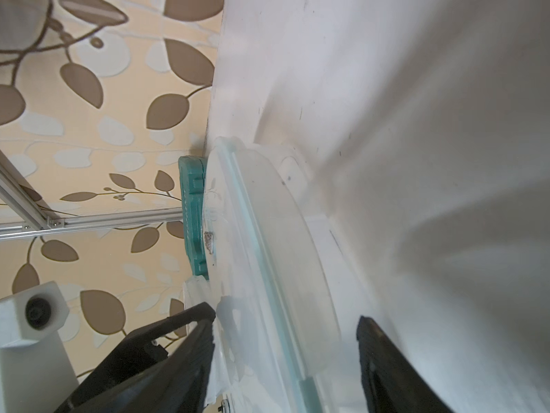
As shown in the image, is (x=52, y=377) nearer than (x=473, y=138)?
No

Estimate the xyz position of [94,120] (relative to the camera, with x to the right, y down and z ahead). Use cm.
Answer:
(-37.0, -16.4, 48.2)

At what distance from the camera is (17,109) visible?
0.425 meters

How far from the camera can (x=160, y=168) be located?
0.658 metres

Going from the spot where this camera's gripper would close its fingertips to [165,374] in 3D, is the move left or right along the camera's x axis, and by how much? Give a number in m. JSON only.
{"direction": "left", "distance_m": 0.036}

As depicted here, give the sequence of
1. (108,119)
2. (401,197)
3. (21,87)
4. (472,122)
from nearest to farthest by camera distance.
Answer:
(472,122), (401,197), (21,87), (108,119)

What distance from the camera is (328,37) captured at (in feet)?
0.484

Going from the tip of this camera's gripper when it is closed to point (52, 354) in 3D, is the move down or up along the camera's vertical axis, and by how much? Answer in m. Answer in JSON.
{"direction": "down", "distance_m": 0.057}

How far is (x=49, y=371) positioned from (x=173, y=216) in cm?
71.9

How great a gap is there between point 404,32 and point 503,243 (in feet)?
0.306

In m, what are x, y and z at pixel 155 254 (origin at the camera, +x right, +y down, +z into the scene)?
(-0.409, 0.154, 0.807)

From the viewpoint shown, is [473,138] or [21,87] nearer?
[473,138]

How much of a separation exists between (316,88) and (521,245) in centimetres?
13.7

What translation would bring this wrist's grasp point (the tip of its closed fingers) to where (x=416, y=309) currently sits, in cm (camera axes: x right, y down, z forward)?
(6.7, -0.2, 1.7)

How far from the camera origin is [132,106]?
47.6cm

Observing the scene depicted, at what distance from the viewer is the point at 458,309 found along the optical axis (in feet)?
0.317

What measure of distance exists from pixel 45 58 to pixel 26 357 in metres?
0.419

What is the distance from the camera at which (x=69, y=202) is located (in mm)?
675

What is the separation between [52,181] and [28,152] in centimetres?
10.3

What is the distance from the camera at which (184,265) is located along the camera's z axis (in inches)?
32.39

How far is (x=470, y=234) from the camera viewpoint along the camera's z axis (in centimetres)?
9.0

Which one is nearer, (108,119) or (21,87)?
(21,87)

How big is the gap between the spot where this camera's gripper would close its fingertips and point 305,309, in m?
0.018

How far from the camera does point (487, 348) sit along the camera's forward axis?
89 mm

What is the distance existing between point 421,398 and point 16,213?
0.954 metres

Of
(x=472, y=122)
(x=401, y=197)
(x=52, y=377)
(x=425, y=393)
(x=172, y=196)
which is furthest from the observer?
(x=172, y=196)

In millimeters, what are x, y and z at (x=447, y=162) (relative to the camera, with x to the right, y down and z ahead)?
(73, -17, 95)
